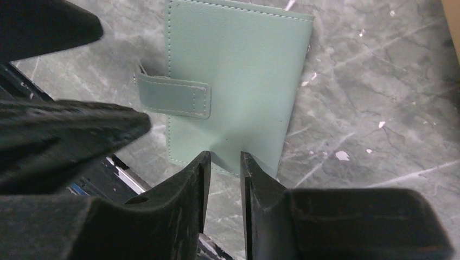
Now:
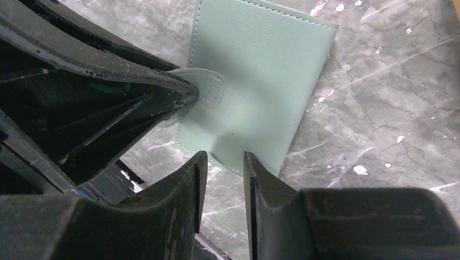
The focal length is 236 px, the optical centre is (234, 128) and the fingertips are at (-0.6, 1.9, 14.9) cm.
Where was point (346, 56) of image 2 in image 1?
[329, 38]
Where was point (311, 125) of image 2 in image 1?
[294, 111]
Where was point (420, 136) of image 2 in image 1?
[401, 122]
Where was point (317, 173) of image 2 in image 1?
[299, 158]
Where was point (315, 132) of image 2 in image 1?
[298, 118]
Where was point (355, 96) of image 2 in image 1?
[338, 81]
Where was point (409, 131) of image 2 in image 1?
[391, 117]
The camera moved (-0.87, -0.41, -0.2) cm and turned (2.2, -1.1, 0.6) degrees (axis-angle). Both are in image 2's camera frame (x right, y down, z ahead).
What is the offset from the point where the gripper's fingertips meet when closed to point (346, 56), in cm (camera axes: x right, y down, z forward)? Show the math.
Match in image 1: (329, 38)
Lens distortion: small
With the camera's turn undone = (329, 38) rotated by (-2.2, 1.1, -0.6) degrees = (332, 47)
Parallax in x = 332 - 346 = -14 px
Pixels from centre = 332 - 234 = 98 px
Depth = (focal length * move right - pixels from centre * move ahead) / parallax = (236 * (-0.87) - 98 * (-0.2)) / (-14) = (-205.32 - (-19.6)) / (-14) = -185.72 / (-14) = 13.3 cm
Right of the camera = (x - centre x) * depth / focal length = (346 - 234) * 13.3 / 236 = 6.3 cm
Down from the camera = (y - centre y) * depth / focal length = (56 - 128) * 13.3 / 236 = -4.1 cm
From the fingertips = (right, down, depth) - fingertips = (6.3, -4.1, 13.3) - (-0.6, 1.9, 14.9) = (6.9, -6.0, -1.6) cm
Between the fingers? no
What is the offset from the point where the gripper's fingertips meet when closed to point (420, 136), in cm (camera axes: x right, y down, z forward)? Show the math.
Match in image 1: (401, 122)
Lens distortion: small, but there's too little parallax to triangulate reliably
Estimated depth: about 13.1 cm
Right of the camera: about 10.5 cm
Down from the camera: about 0.4 cm
From the fingertips = (right, down, depth) - fingertips = (10.5, 0.4, 13.1) - (-0.6, 1.9, 14.9) = (11.1, -1.5, -1.8) cm
Between the fingers? no
